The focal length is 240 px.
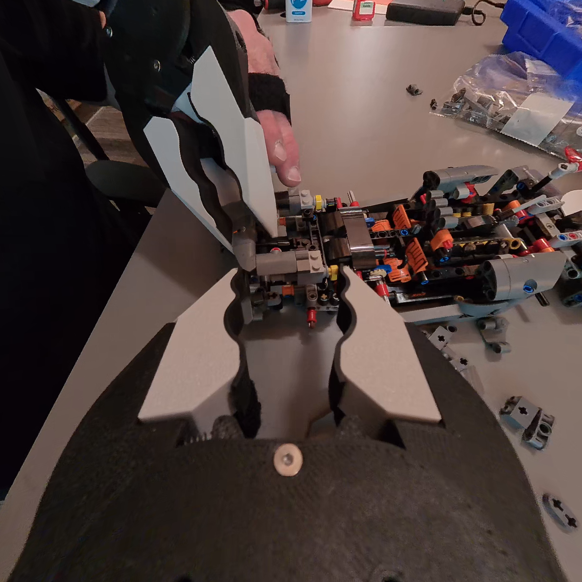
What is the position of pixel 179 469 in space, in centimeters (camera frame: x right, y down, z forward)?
(-2.2, 3.5, 4.8)

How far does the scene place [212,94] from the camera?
134mm

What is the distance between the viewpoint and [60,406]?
161mm

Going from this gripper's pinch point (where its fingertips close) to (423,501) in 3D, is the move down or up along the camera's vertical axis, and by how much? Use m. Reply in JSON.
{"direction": "down", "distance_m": 0.053}

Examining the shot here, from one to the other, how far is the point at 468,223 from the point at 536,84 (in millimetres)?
269

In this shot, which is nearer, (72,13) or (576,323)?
(576,323)

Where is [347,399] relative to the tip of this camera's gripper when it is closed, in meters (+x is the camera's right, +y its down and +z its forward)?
(0.016, 0.047, -0.081)

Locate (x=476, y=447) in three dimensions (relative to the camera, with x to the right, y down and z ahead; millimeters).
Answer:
(42, 35, 55)

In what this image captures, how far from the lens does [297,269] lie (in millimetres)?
143

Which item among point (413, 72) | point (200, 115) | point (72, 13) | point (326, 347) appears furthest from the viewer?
point (413, 72)

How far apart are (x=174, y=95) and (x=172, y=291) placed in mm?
134

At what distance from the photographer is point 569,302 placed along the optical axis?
0.593 feet

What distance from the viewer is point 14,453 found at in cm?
22.4

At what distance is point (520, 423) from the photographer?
0.142 meters

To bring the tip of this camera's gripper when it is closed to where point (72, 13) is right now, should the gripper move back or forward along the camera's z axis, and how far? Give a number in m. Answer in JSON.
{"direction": "forward", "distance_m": 0.079}

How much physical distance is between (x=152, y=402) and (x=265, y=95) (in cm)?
17.5

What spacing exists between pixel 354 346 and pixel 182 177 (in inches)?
5.84

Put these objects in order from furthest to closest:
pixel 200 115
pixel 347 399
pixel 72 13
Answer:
pixel 72 13
pixel 200 115
pixel 347 399

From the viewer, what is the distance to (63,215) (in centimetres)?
21.7

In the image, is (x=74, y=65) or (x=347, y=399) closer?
(x=347, y=399)

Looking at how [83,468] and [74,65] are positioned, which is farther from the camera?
[74,65]

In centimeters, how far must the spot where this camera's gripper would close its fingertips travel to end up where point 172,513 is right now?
12.4

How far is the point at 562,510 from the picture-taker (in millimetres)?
126

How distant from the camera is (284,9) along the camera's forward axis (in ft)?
1.698

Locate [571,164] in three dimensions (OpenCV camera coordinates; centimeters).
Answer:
(20.9, -9.4, 18.2)

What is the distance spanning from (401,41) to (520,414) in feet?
1.896

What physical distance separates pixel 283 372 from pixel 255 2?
2.442 ft
